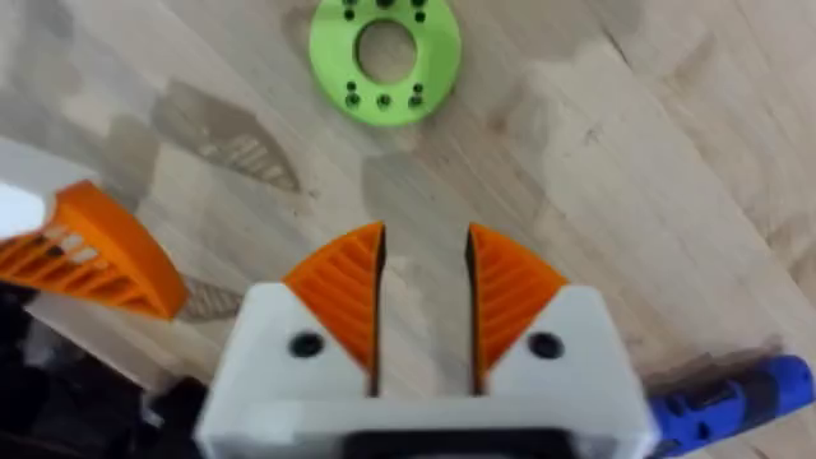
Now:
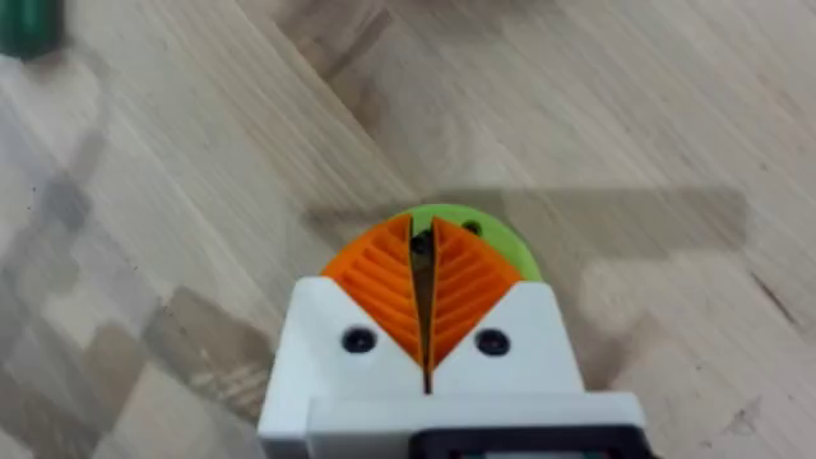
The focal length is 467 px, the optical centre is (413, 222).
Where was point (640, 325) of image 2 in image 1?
[525, 78]
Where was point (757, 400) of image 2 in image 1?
[600, 124]
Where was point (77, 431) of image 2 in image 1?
[121, 199]
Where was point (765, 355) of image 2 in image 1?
[608, 92]
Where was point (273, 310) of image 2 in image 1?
[253, 92]
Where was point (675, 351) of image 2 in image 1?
[548, 95]
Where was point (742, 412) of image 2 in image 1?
[590, 132]
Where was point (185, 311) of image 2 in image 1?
[182, 99]
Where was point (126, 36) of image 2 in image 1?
out of view
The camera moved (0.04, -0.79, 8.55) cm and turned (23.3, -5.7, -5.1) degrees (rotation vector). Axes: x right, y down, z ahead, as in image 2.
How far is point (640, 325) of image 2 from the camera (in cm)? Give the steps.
Match in image 1: (525, 78)
Lens distortion: small
Without the rotation = (525, 78) rotated by (-23.3, 5.7, 5.1) degrees = (575, 284)
Disparity in x = 575 - 640 = -65 px
Pixels from centre = 575 - 413 = 162 px
Depth = (focal length × move right - pixels from centre × move ahead) / disparity = (467 × 0.04 - 162 × 8.55) / (-65) = (18.68 - 1385.1) / (-65) = -1366.42 / (-65) = 21.0 cm
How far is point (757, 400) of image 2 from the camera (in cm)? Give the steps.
Match in image 1: (600, 124)
Lens distortion: small
Without the rotation = (600, 124) rotated by (-23.3, 5.7, 5.1) degrees = (658, 337)
Disparity in x = 658 - 757 = -99 px
Pixels from centre = 658 - 413 = 245 px
Depth = (focal length × move right - pixels from centre × move ahead) / disparity = (467 × 0.04 - 245 × 8.55) / (-99) = (18.68 - 2094.75) / (-99) = -2076.07 / (-99) = 21.0 cm
